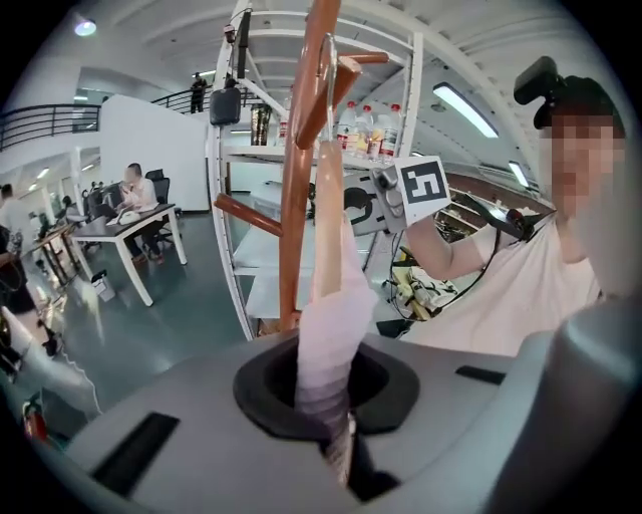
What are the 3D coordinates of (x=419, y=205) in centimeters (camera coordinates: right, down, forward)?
(12.7, -6.5, 16.9)

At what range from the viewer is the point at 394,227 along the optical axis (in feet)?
0.67

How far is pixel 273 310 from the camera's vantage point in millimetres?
866

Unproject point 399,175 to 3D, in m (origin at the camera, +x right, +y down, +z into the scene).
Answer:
(0.105, -0.108, 0.174)

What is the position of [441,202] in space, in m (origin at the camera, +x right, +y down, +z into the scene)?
(0.151, -0.068, 0.154)

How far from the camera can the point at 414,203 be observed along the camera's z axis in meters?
0.17

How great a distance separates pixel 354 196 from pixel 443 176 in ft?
0.42

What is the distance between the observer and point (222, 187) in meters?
0.39

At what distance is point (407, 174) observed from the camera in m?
0.17

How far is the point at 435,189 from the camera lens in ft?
0.51

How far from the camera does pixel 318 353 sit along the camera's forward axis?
0.07m

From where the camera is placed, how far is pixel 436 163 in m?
0.15

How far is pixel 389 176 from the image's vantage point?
0.585 ft

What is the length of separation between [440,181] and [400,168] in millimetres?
55
